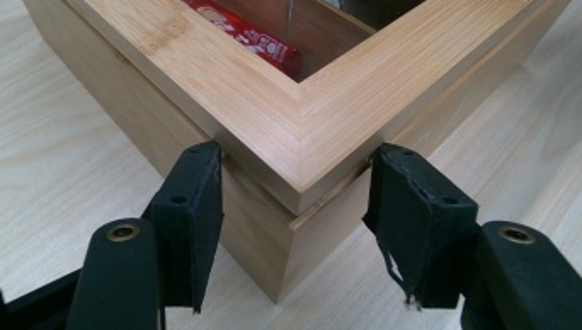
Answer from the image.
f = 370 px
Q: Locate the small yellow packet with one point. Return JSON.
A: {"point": null}
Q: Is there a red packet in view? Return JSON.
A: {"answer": true}
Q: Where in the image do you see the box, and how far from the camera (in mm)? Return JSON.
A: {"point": [164, 77], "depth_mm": 94}
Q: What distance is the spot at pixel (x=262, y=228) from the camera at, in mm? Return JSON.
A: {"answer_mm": 102}
